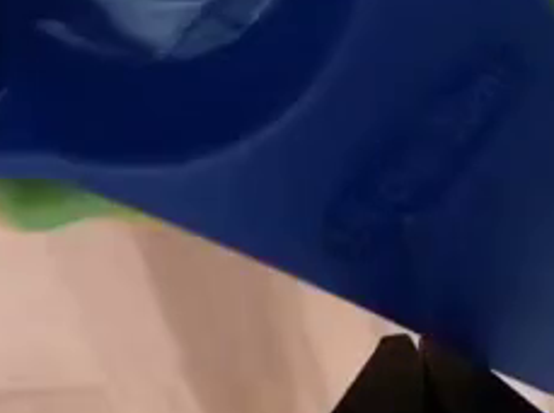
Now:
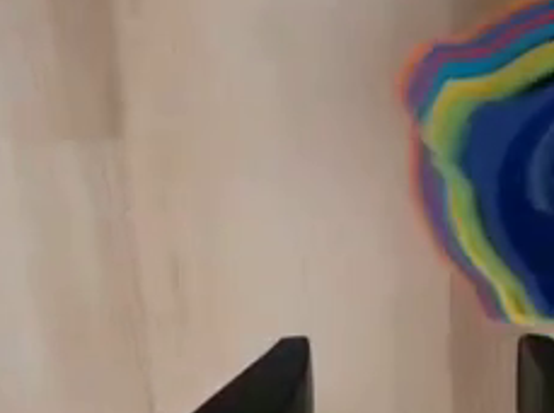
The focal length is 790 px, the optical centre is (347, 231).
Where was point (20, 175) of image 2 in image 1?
out of view
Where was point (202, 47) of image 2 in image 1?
out of view
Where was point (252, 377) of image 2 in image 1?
on the gripper
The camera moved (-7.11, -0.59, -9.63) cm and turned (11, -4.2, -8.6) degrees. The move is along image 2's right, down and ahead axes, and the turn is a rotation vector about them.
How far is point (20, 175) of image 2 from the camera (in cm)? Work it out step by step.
Match in image 1: out of view, so can't triangulate
Estimated depth ≈ 27.7 cm
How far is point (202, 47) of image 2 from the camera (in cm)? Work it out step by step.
Match in image 1: out of view, so can't triangulate
Estimated depth ≈ 25.1 cm
